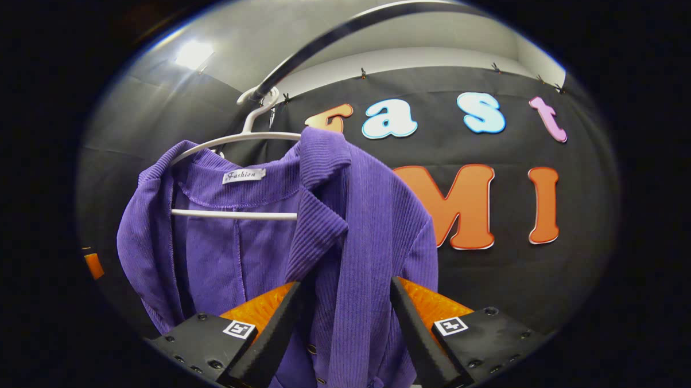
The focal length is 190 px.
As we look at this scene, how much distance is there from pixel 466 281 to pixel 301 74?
6.736ft

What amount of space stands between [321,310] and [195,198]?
0.207m

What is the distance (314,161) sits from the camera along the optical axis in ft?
0.470

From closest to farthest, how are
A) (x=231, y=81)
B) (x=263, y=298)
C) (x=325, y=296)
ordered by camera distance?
(x=263, y=298)
(x=325, y=296)
(x=231, y=81)

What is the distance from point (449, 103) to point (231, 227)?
2.853 feet

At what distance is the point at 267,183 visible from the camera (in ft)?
0.607

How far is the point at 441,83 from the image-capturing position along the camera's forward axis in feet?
2.088

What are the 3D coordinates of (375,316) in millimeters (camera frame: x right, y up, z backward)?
(24, -108, -112)

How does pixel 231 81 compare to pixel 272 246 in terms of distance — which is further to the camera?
pixel 231 81

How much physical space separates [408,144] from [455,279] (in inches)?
23.11

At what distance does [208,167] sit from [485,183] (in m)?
0.724

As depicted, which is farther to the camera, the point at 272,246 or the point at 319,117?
the point at 319,117

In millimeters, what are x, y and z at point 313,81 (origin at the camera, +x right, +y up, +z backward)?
(-261, 1053, -1229)

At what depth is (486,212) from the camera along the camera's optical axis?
471mm

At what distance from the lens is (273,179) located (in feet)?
0.609

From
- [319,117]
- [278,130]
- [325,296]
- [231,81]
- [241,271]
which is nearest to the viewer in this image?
[325,296]

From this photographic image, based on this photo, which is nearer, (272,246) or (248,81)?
(272,246)

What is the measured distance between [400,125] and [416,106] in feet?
0.453

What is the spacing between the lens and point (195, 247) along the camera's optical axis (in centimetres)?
15.7

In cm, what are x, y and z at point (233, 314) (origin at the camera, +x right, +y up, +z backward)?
(-6.6, -8.0, -7.0)

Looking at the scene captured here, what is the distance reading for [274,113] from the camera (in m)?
1.182

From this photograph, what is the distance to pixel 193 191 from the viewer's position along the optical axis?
0.588 ft

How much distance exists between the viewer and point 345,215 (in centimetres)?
14.1
